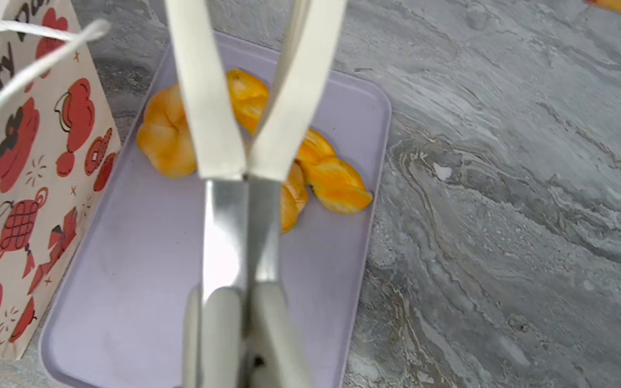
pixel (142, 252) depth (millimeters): 417
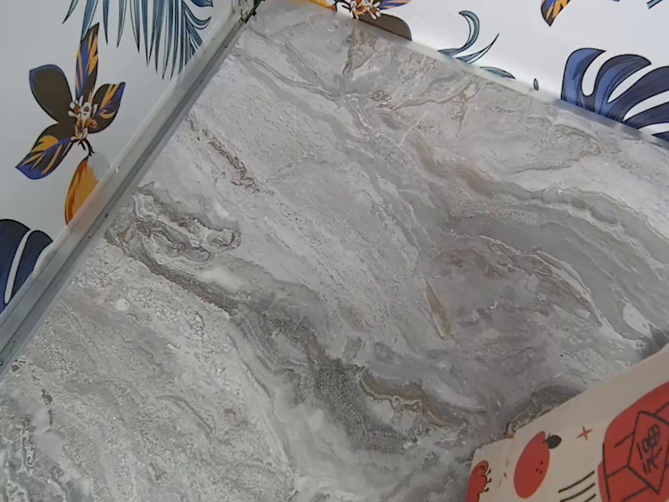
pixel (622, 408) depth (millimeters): 211
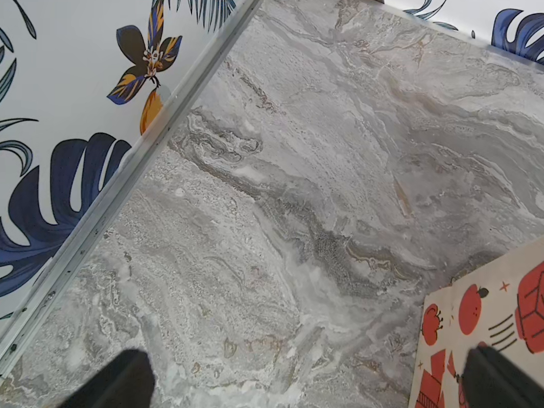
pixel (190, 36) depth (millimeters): 488
